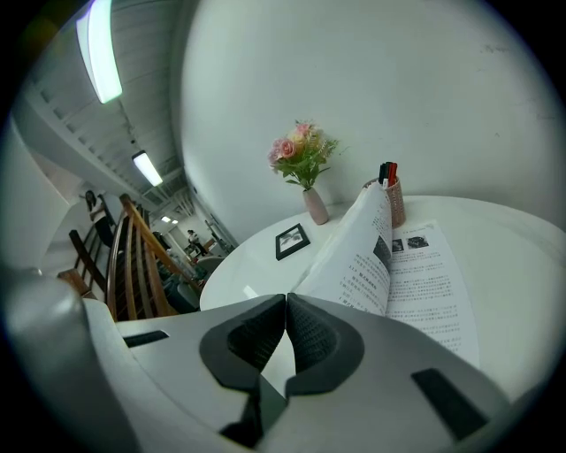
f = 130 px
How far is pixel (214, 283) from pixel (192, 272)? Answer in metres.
3.15 m
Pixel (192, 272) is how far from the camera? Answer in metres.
2.83 m
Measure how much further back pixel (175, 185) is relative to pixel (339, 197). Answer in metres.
2.31 m
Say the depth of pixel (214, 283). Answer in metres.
0.52 m
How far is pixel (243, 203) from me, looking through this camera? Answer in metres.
1.14 m
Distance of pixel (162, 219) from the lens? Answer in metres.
3.06 m
